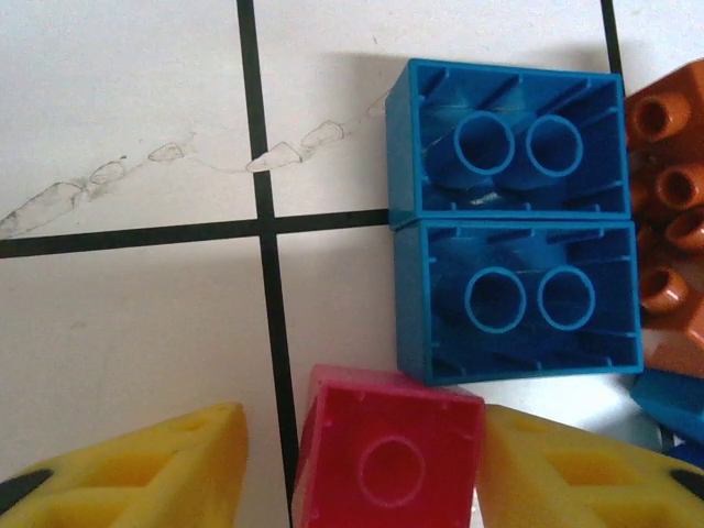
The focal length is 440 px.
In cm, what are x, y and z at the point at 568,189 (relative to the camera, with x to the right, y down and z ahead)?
(5.2, -1.8, 10.3)

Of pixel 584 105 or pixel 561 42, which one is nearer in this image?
pixel 584 105

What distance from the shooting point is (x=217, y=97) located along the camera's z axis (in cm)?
10.0

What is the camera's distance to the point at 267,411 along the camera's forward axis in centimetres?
9.8

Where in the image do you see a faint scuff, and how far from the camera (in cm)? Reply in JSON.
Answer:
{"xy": [166, 153], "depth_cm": 9.8}

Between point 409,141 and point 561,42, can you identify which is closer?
point 409,141

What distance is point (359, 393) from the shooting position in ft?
0.254

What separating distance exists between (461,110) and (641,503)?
0.272 ft

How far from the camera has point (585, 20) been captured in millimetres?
120

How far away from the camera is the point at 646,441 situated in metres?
0.115

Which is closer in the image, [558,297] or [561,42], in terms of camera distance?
[558,297]

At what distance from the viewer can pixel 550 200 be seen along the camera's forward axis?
104 millimetres

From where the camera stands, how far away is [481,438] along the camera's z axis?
0.268 ft

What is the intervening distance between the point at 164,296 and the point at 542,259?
9.0 cm

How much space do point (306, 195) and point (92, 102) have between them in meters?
0.051

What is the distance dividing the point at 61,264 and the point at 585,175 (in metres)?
0.117

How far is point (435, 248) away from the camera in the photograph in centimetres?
10.2

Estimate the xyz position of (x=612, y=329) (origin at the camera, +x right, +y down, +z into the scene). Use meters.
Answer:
(0.057, 0.014, 0.094)
